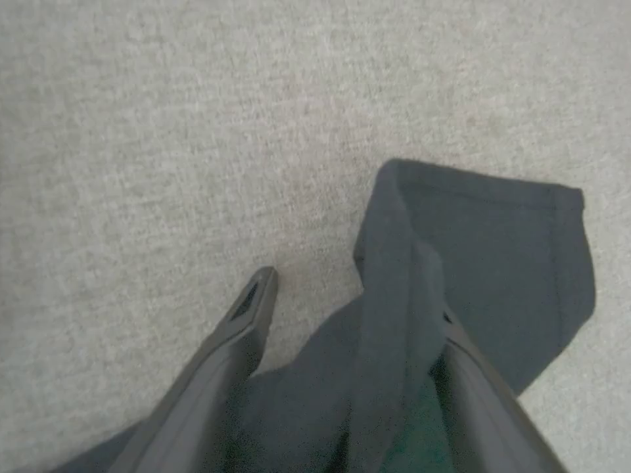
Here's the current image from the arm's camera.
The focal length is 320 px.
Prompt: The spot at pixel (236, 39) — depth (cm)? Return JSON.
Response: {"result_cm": 10.2}

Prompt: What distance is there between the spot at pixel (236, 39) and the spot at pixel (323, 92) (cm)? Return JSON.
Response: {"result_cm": 3.1}

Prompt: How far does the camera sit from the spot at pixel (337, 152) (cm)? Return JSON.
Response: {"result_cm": 10.5}

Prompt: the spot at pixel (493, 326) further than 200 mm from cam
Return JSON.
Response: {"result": false}

